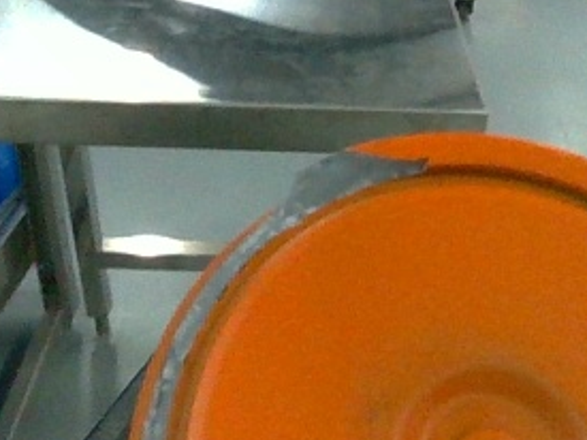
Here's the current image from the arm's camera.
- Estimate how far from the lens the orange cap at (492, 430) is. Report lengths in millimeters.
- 78 millimeters
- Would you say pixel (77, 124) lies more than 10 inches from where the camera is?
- yes
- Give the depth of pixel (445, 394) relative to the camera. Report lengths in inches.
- 3.1 inches
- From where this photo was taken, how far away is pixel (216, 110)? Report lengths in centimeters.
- 61.3 centimeters
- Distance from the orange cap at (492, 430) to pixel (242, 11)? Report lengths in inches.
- 28.2 inches
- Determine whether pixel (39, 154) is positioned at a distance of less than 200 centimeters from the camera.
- yes
